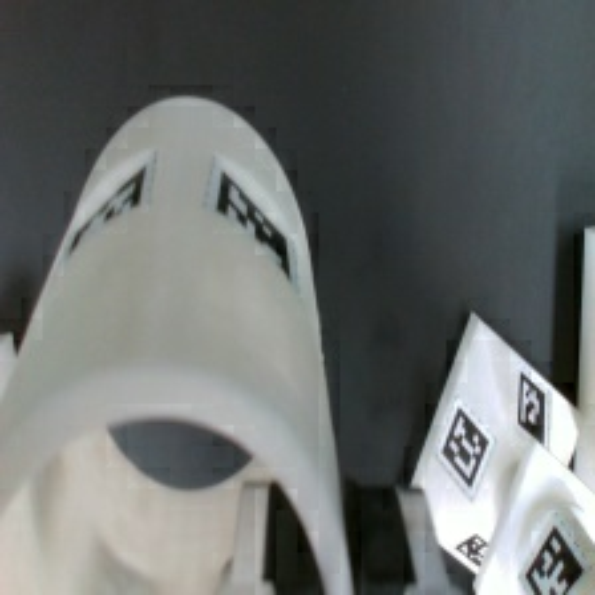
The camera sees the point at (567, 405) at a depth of 269mm.
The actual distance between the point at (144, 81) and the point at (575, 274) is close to 269mm.
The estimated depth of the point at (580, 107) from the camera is 251mm.
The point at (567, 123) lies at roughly 252mm from the camera.
